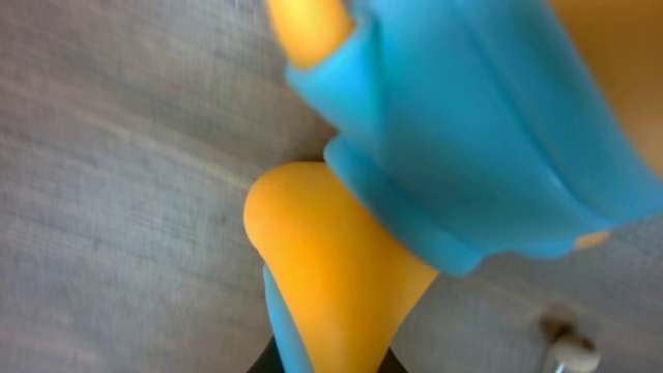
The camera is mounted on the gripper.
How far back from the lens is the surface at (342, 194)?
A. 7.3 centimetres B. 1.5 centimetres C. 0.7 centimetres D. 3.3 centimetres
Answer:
A
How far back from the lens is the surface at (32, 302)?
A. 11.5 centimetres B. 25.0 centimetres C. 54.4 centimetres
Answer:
A
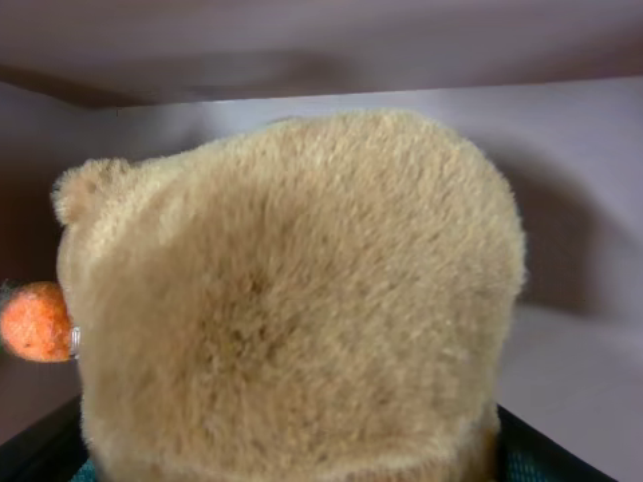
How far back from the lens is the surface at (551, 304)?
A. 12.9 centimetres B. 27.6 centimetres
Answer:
A
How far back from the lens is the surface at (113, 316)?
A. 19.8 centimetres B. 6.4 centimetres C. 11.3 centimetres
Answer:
B
